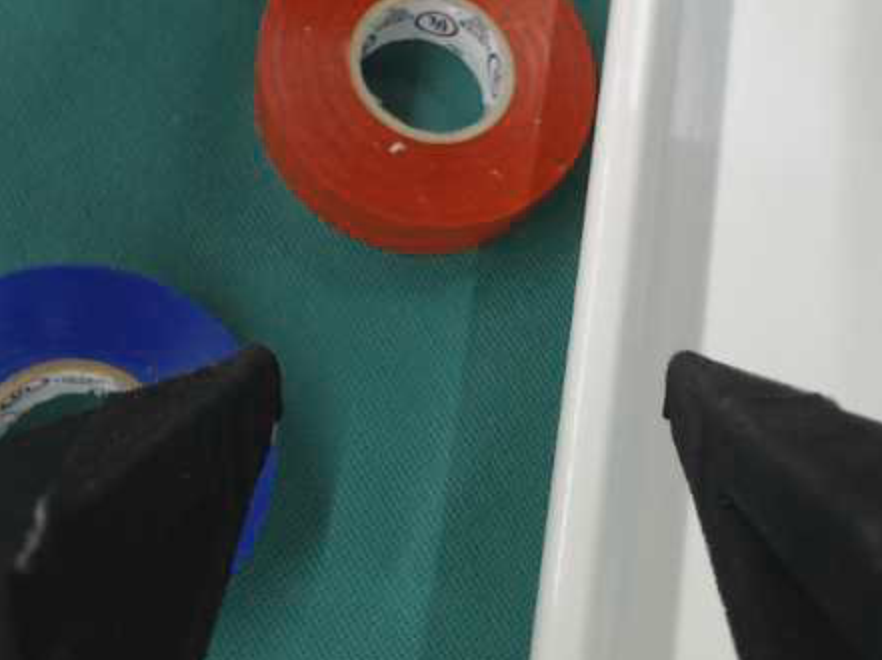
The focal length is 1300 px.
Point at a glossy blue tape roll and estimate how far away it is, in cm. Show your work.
Position in the image: (33, 337)
Edges: (6, 275), (49, 397)
Size in the image = √((49 - 6)² + (397 - 275)²) = 129 px
Real size ≈ 2.5 cm
Depth = focal length · real size / size in the image = 1300 · 2.5 / 129 = 25.2 cm
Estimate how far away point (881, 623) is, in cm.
9.2
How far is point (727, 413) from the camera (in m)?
0.129
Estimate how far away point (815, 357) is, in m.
0.305
